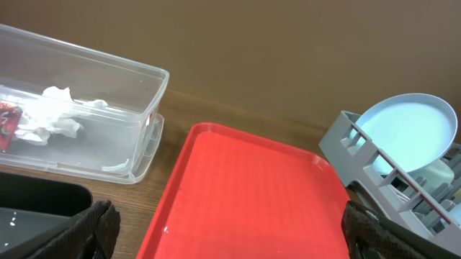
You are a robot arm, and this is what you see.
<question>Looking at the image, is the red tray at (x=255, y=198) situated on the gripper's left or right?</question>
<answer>right</answer>
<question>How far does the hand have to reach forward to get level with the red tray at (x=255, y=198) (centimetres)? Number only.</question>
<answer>20.3</answer>
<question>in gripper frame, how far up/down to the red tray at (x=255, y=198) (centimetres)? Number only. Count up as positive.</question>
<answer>-17.8</answer>
